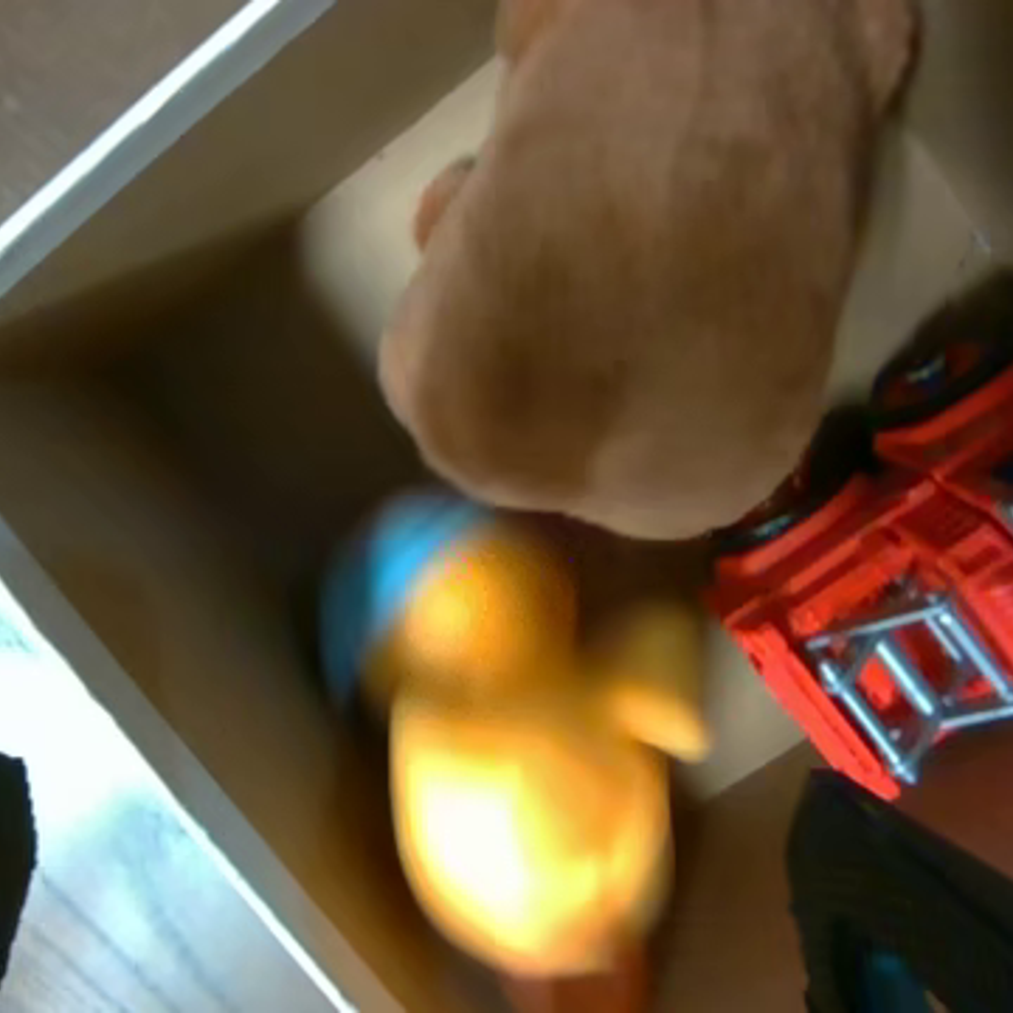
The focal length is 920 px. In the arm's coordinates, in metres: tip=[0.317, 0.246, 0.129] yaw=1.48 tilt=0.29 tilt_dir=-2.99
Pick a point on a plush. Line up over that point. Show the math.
Plush: at (609, 336)
Where the gripper would land: (433, 597)
Offset right in the image ~ 0.028 m
Offset up in the image ~ 0.054 m
Image right, in the arm's axes = (cos(yaw), sin(yaw)) = (cos(1.48), sin(1.48)) = (0.091, 0.996)
Image up, in the arm's axes = (-sin(yaw), cos(yaw)) = (-0.996, 0.091)
Move = offset right * image right + offset up * image up = 0.028 * (0.091, 0.996) + 0.054 * (-0.996, 0.091) = (-0.051, 0.033) m
Goal = tip + move = (0.317, 0.246) + (-0.051, 0.033) = (0.266, 0.279) m
Distance to move = sqrt((-0.051)**2 + 0.033**2) = 0.061 m
Lined up to begin with (within 0.02 m)? 0.061 >= 0.02, so no
